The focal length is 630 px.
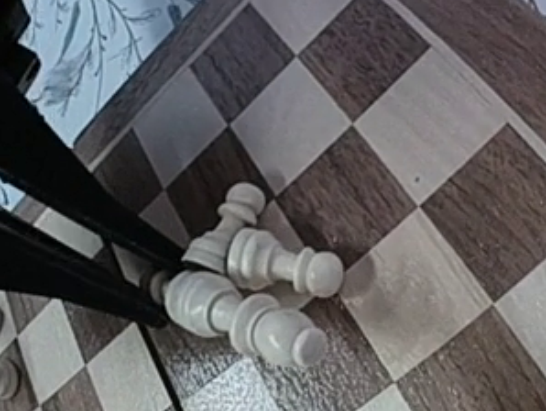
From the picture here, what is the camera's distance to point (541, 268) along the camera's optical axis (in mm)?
131

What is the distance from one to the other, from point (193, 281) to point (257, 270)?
1.6 cm

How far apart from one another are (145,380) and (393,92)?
4.37 inches

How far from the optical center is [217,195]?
0.186m

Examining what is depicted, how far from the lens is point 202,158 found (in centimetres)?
19.2

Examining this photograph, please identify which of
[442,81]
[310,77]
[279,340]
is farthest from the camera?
[310,77]

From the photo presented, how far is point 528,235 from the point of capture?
0.441 feet

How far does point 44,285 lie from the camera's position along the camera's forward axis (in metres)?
0.149

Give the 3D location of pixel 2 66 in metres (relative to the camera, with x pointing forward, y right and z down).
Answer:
(0.172, -0.081, -0.041)

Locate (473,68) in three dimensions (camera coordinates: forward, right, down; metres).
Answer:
(0.150, 0.051, -0.033)

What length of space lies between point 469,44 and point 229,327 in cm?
9.2

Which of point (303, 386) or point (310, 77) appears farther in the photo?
point (310, 77)

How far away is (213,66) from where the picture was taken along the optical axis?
199 mm

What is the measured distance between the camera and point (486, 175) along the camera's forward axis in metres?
0.143

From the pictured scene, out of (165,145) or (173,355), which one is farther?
(165,145)

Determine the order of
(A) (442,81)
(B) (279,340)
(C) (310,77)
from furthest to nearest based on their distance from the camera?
(C) (310,77) > (A) (442,81) > (B) (279,340)

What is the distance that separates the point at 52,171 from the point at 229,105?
6.5 cm

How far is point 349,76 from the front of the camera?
0.170m

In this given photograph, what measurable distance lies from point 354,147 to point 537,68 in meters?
0.052

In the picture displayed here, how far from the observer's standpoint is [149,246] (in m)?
0.161

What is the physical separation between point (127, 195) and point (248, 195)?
0.054 meters

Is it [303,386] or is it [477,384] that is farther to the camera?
[303,386]

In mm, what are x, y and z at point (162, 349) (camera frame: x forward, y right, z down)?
(183, -33, 44)
